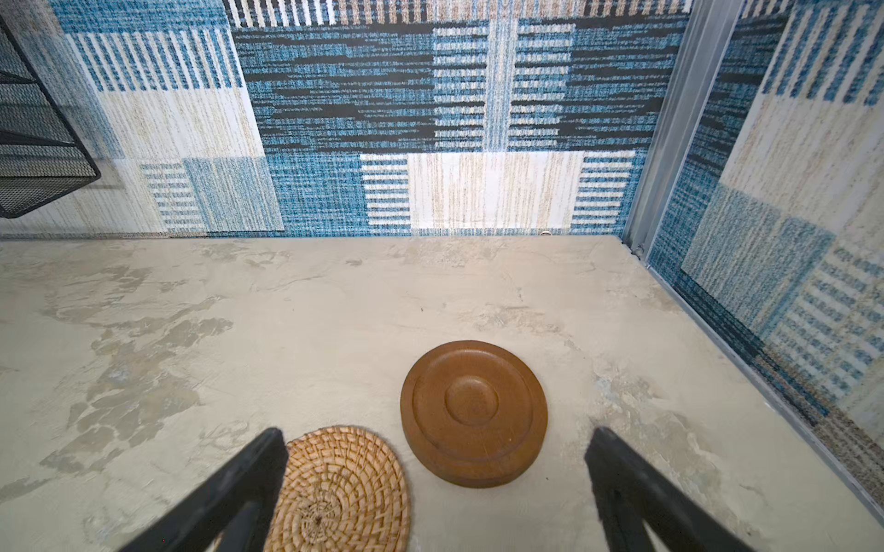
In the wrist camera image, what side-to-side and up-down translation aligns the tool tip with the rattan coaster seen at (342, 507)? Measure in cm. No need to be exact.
5 centimetres left and 11 centimetres down
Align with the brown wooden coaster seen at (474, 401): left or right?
Right
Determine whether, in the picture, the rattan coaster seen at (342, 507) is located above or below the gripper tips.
Below
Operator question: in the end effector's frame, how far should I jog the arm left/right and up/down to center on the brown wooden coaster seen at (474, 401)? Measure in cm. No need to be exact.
3 centimetres right and 10 centimetres down
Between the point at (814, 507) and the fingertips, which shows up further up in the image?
The fingertips
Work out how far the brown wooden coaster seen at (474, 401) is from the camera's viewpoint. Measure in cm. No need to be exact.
Approx. 24 centimetres
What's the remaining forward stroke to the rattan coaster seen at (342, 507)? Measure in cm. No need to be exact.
Approx. 5 centimetres
